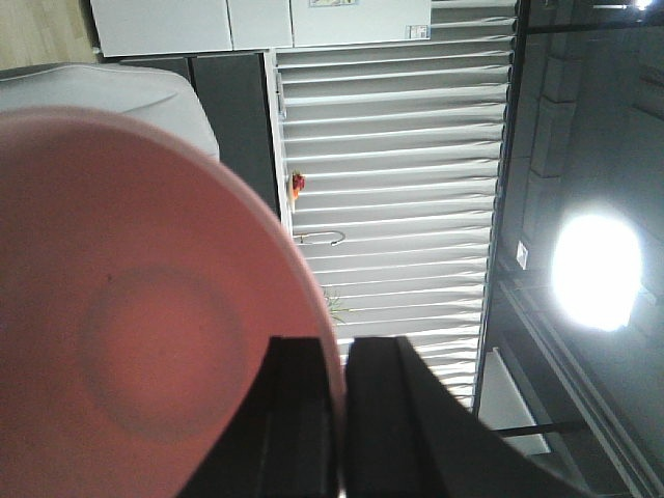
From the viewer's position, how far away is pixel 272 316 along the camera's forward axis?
0.147m

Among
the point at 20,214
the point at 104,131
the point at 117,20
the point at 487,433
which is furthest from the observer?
the point at 117,20

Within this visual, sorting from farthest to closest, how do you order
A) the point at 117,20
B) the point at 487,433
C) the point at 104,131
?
1. the point at 117,20
2. the point at 104,131
3. the point at 487,433

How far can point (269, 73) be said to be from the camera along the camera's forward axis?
316.0 cm

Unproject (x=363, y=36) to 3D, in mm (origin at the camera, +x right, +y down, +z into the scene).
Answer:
(200, -1146, 2939)

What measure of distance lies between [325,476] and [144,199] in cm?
9.5

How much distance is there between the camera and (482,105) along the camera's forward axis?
12.330 ft

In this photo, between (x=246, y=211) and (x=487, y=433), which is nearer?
(x=487, y=433)

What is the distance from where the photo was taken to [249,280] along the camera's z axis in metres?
0.148

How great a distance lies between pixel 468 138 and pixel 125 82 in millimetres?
3318

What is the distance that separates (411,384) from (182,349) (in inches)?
3.58

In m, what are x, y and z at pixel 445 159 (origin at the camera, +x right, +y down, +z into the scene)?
(0.898, -0.596, 3.926)

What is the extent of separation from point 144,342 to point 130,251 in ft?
0.096

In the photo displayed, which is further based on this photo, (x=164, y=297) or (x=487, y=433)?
(x=164, y=297)

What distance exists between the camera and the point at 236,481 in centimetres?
7.0

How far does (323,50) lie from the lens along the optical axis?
359.5 cm

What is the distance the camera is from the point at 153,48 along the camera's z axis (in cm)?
295.4

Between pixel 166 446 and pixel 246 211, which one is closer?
pixel 246 211

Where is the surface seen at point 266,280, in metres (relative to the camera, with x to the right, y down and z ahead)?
(-0.018, 0.012, 0.143)

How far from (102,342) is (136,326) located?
0.040ft

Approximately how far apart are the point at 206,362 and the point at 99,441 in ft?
0.131

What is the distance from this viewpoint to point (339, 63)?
11.974 ft

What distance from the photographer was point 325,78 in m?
3.733
